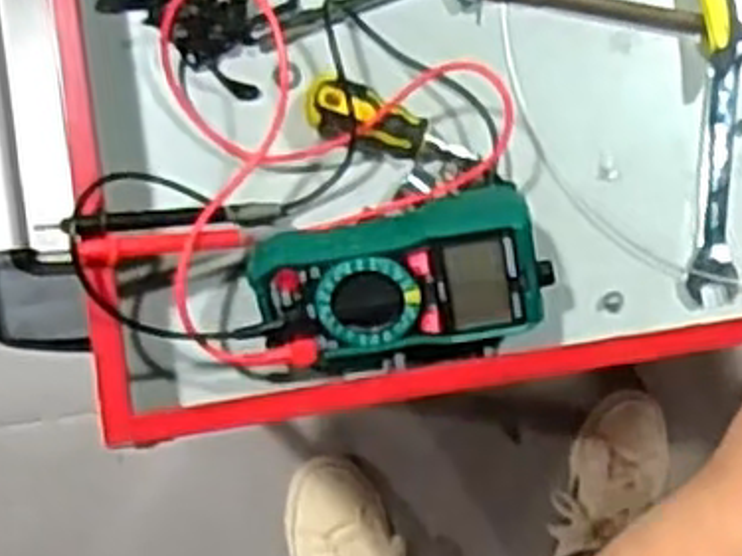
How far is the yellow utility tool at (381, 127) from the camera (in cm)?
63.5
